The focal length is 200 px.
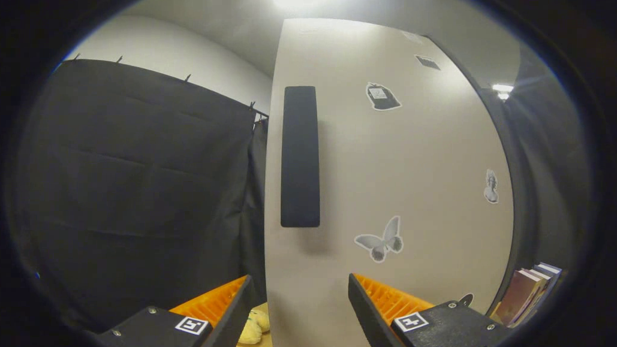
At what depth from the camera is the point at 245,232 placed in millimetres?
1032

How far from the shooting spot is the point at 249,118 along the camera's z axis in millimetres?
1420

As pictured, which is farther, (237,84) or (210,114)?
(237,84)

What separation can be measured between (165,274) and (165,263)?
0.205 feet

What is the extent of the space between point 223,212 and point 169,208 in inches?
12.74

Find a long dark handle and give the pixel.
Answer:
[300,155]

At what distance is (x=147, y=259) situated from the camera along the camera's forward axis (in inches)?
22.36

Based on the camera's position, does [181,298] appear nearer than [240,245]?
Yes

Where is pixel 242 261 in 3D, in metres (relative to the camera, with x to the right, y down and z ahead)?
(-0.372, 0.559, 0.953)

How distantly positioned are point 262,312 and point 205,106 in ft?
4.340

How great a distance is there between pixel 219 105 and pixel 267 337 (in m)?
1.479

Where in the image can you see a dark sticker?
(382,96)

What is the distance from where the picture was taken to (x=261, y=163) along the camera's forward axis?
4.066 feet

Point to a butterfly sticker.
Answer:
[381, 241]

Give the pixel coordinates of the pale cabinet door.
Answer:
(395, 169)

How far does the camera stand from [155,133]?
0.779 metres

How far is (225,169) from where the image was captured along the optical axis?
1106 mm

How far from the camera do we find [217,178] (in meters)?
1.045

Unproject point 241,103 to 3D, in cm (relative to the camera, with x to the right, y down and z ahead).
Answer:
(-51.5, -64.3, 140.7)

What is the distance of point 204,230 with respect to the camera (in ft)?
2.864

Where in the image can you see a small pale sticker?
(490, 187)

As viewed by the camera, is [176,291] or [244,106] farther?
[244,106]
